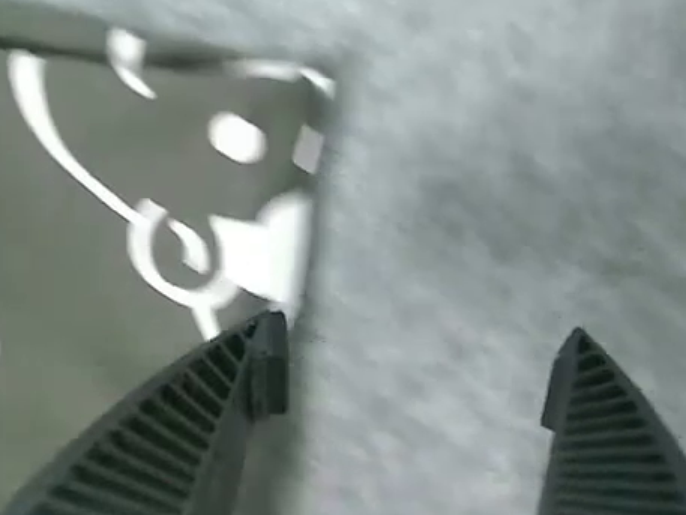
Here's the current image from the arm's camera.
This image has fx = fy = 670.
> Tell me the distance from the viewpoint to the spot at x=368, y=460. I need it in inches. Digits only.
7.1
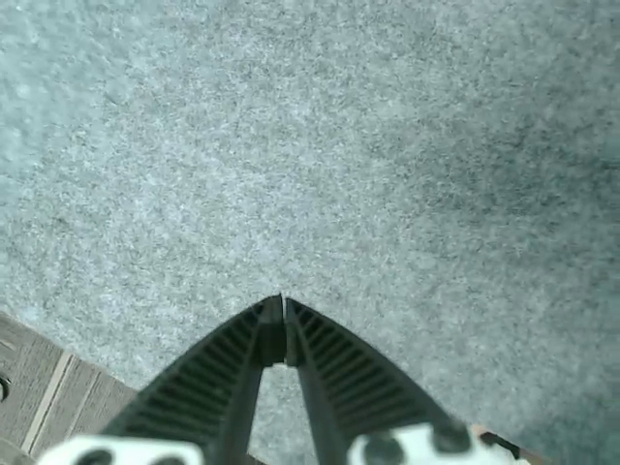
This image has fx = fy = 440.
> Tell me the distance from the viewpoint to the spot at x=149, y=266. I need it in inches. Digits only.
10.5
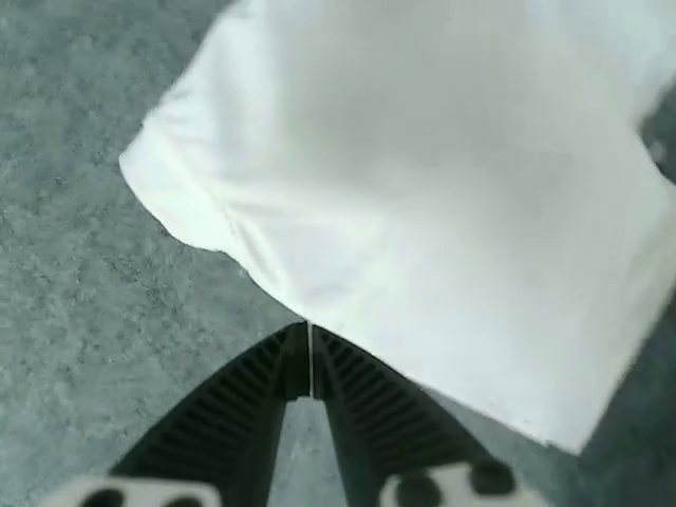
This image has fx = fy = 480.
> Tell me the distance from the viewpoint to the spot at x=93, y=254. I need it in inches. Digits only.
9.4
